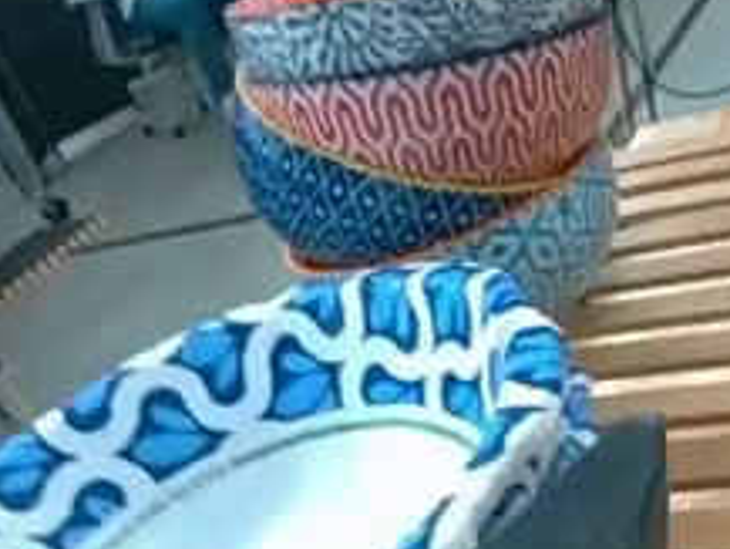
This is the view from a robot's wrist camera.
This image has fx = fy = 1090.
- For this image, determine the depth of the point at column 52, row 116. I need it in m. Format: JSON
- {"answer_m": 5.37}
- Calculate the distance from the point at column 52, row 116 to the point at column 556, row 533. I need it in m. Format: JSON
- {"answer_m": 5.51}
- Of the two, the point at column 556, row 533 and the point at column 509, row 227, which one is farther back? Format: JSON
- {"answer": "point at column 509, row 227"}
- Give me the range from the camera to the point at column 62, row 55. I need it in m. Format: JSON
- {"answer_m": 5.42}
